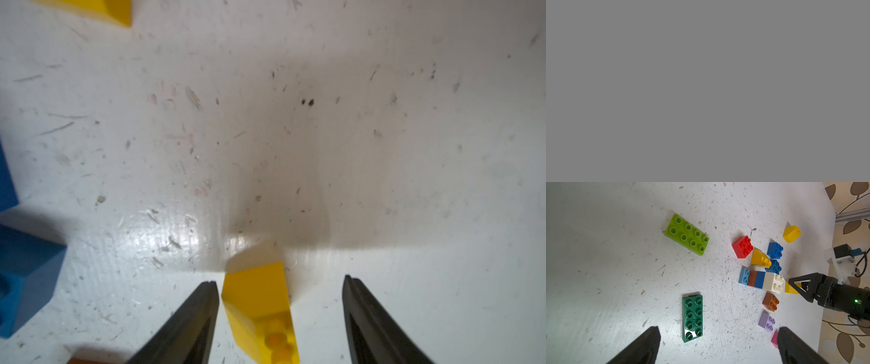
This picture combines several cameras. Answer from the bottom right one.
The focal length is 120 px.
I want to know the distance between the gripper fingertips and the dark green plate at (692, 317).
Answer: approximately 10.8 centimetres
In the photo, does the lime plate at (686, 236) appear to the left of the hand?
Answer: yes
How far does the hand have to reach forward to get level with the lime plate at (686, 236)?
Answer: approximately 11.7 centimetres
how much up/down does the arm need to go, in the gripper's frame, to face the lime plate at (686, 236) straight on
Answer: 4.1 centimetres up
